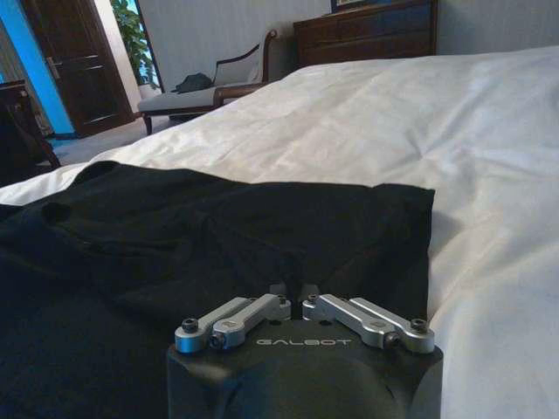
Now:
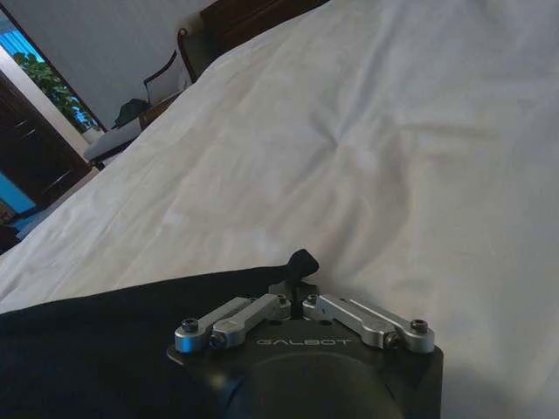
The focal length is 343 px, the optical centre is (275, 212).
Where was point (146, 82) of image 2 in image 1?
[218, 63]
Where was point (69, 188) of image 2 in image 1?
[109, 128]
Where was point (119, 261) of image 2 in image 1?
[241, 176]
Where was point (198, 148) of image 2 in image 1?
[304, 126]
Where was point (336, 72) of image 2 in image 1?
[429, 111]
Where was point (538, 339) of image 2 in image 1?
[541, 249]
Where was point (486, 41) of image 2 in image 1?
[550, 124]
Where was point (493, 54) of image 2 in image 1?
[553, 133]
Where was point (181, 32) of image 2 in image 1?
[271, 33]
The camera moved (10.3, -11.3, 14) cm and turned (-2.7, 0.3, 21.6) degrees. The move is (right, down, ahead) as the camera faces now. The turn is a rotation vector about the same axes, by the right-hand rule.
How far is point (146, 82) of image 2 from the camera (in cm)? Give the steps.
In image 1: (218, 63)
Lens distortion: small
Corrected for the turn = (218, 63) rotated by (2.7, -0.3, -21.6) degrees = (160, 76)
Parallax in x = 160 − 146 = 14 px
Pixels from centre = 160 − 275 = -115 px
Depth = (focal length × move right − pixels from centre × move ahead) ÷ parallax = (343 × 10.3 − (-115) × 14) ÷ 14 = (3532.9 − (-1610)) ÷ 14 = 5142.9 ÷ 14 = 367.3 cm
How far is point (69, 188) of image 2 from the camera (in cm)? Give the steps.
In image 1: (109, 128)
Lens distortion: small
Corrected for the turn = (109, 128) rotated by (2.7, -0.3, -21.6) degrees = (83, 179)
Parallax in x = 83 − 69 = 14 px
Pixels from centre = 83 − 275 = -192 px
Depth = (focal length × move right − pixels from centre × move ahead) ÷ parallax = (343 × 10.3 − (-192) × 14) ÷ 14 = (3532.9 − (-2688)) ÷ 14 = 6220.9 ÷ 14 = 444.3 cm
